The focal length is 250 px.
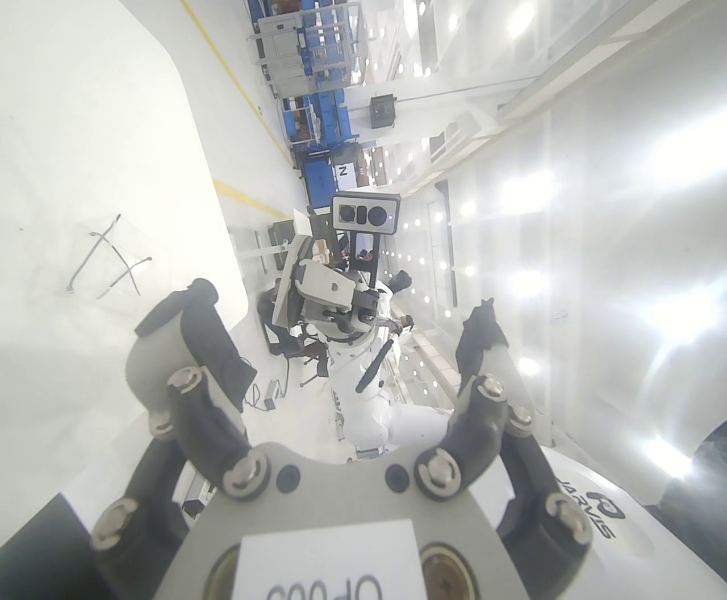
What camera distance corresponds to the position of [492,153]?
16.415ft

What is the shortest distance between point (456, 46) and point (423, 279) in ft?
16.031

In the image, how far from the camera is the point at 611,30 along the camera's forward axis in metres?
3.000

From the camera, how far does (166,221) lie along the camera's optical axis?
439 mm

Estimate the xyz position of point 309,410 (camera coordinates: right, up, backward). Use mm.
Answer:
(-548, -1546, -3482)

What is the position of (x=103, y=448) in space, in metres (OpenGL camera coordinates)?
(-0.262, -0.160, -0.269)

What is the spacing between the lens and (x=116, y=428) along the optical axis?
288mm

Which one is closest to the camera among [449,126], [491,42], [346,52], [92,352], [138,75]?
[92,352]

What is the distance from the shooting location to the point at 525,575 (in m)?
0.054

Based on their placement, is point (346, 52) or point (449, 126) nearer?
point (346, 52)

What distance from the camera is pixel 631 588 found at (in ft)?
0.827

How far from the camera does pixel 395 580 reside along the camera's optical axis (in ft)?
0.141

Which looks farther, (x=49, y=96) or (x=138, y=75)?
(x=138, y=75)

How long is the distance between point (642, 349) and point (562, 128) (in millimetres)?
3255

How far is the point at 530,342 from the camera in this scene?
4.560 m

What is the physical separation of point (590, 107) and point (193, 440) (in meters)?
5.397

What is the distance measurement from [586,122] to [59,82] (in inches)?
207.67

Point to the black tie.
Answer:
[375,365]
